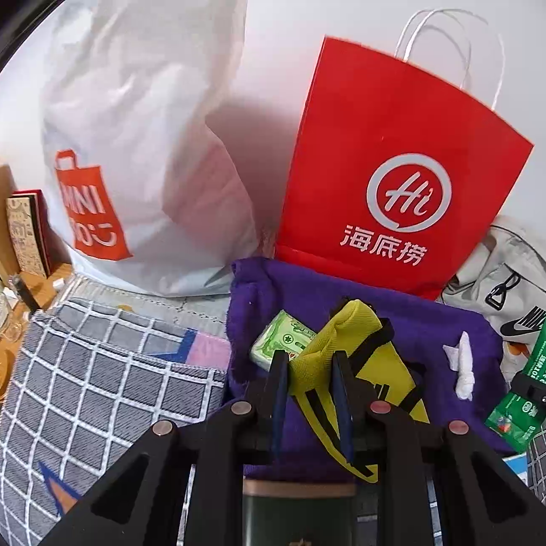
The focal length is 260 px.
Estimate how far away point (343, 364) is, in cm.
10.5
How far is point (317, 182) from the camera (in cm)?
22.1
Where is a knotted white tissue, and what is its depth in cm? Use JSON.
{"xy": [463, 367], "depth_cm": 26.5}
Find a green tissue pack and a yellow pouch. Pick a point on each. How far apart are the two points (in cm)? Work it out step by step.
Green tissue pack: pixel (279, 339), depth: about 22.8 cm
Yellow pouch: pixel (347, 337), depth: about 12.7 cm
Offset in the image plane: about 4.9 cm
Depth offset = 22.8 - 12.7 = 10.1 cm
Straight-line distance = sqrt(offset in the image plane^2 + depth offset^2) = sqrt(4.9^2 + 10.1^2) = 11.2 cm
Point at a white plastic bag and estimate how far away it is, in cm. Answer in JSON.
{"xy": [145, 148], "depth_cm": 11.6}
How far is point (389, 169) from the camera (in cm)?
20.3
